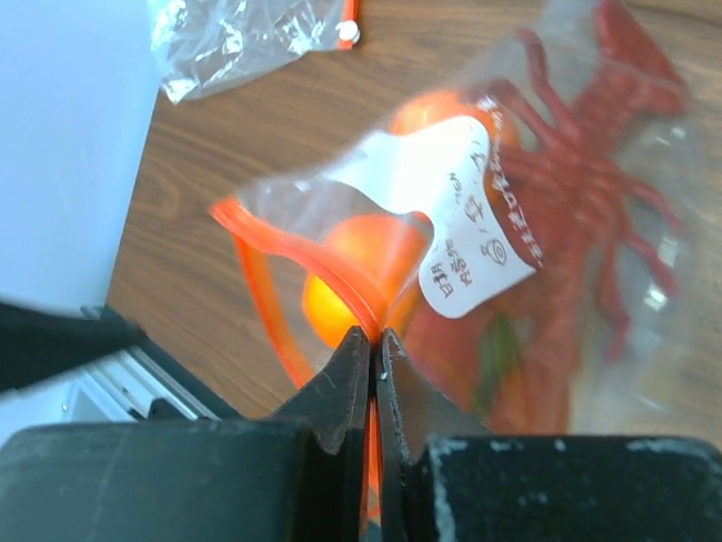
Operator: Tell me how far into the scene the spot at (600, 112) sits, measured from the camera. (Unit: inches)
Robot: 11.9 in.
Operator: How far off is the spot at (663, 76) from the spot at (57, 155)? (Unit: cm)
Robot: 58.3 cm.
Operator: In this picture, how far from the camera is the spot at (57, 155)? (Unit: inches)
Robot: 22.3 in.
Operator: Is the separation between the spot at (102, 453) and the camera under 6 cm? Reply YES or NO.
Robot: YES.
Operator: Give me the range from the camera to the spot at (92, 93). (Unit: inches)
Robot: 22.5 in.
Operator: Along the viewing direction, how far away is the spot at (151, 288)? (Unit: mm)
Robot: 602 mm.
